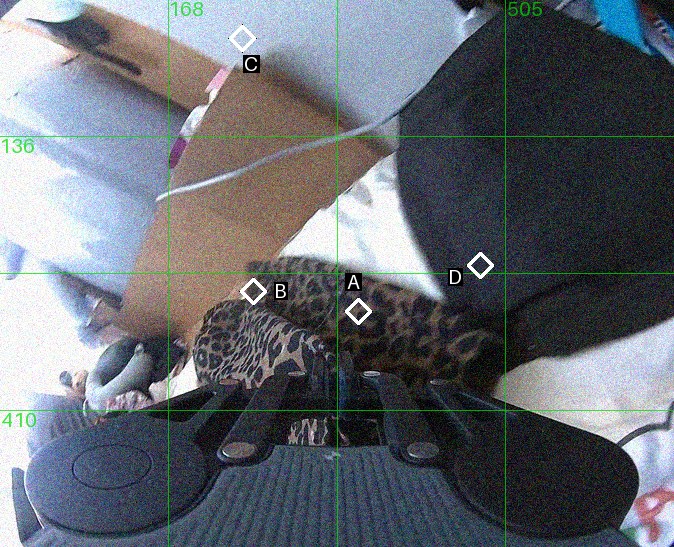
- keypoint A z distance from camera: 263 mm
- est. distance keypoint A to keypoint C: 314 mm
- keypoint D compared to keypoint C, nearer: keypoint D
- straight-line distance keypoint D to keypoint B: 336 mm
